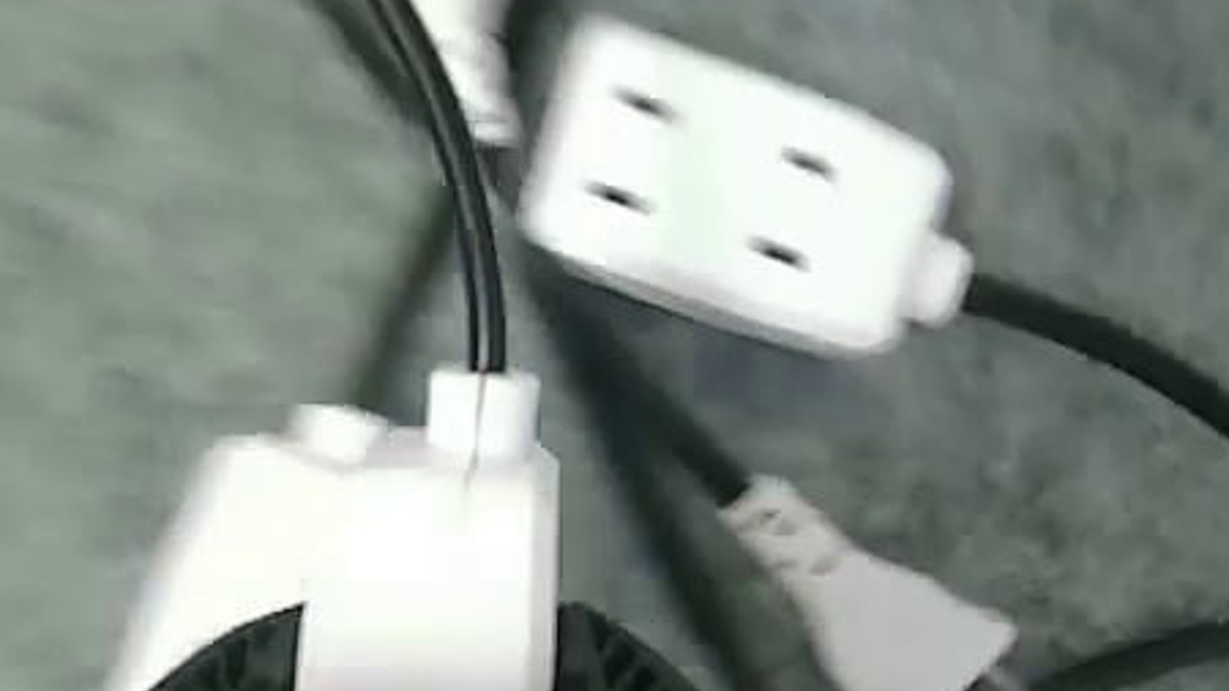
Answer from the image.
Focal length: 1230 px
| the white outlet socket at pixel column 738, row 173 len | 6.1 cm. |
| the white outlet socket at pixel column 738, row 173 width | 3.2 cm. |
| estimated depth of the white outlet socket at pixel column 738, row 173 | 15.9 cm. |
| distance from the loose white plug at pixel column 878, row 654 to the white outlet socket at pixel column 738, row 173 | 6.8 cm. |
| range to the loose white plug at pixel column 878, row 654 | 17.0 cm. |
